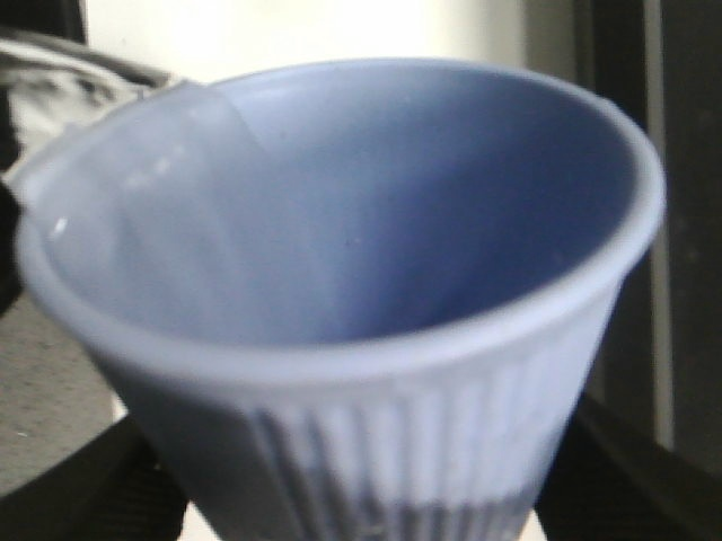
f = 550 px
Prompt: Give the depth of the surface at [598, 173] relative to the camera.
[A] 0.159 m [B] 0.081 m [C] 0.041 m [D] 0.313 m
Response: B

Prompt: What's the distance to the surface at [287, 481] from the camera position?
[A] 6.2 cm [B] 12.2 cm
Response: A

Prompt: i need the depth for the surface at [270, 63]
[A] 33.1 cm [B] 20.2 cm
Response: A

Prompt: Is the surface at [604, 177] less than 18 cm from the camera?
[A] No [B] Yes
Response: B

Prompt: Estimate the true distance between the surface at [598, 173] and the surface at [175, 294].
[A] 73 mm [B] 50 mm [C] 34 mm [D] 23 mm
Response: A

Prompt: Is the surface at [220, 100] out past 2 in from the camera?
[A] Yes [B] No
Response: A

